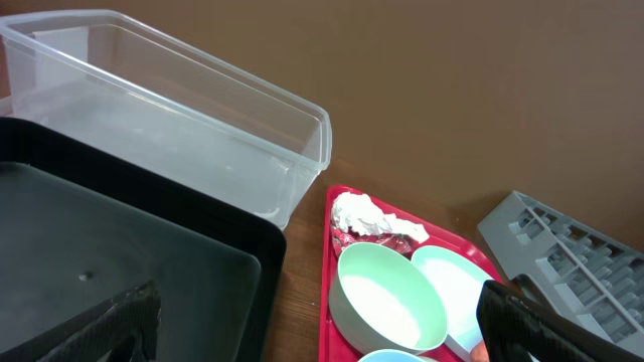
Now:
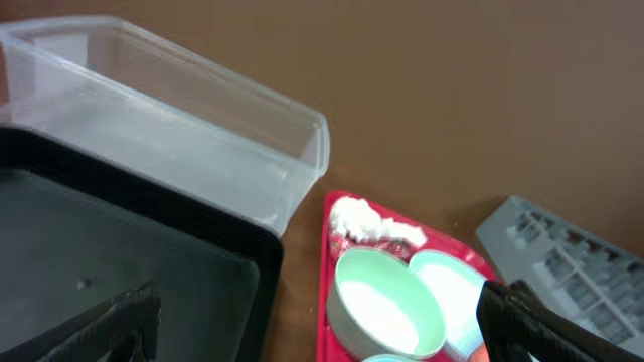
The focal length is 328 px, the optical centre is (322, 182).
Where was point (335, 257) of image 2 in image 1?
[337, 252]
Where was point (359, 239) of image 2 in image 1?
[361, 234]
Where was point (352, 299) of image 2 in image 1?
[355, 293]
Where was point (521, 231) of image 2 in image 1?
[524, 227]
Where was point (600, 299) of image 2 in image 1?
[602, 294]
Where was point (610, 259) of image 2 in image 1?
[612, 255]
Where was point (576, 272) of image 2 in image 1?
[578, 267]
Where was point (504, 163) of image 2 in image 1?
[507, 158]
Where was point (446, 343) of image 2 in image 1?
[448, 338]
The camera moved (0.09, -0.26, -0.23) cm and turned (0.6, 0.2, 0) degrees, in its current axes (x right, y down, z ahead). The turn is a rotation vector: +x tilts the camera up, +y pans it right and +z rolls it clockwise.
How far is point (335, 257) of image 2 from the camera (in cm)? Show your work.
Same point in image 1: (337, 252)
Lens distortion: small
With the camera's turn undone = (337, 252) rotated by (-0.6, -0.2, 0) degrees = (336, 256)
Disparity in x = 336 - 335 = 1 px, too small to triangulate
Estimated depth ≈ 38.4 cm
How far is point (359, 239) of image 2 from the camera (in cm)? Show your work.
Same point in image 1: (361, 234)
Lens distortion: small
With the camera's turn undone = (361, 234) rotated by (-0.6, -0.2, 0) degrees = (360, 238)
Disparity in x = 360 - 359 = 1 px, too small to triangulate
Estimated depth ≈ 40.9 cm
